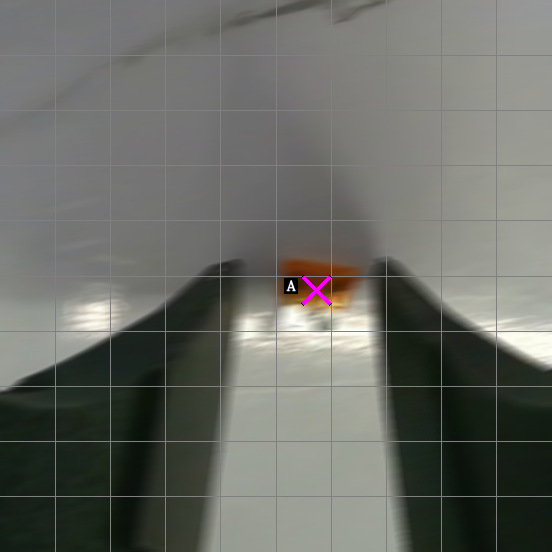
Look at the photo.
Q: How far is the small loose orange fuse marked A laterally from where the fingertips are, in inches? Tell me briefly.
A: My estimate is 0.4 inches to the right.
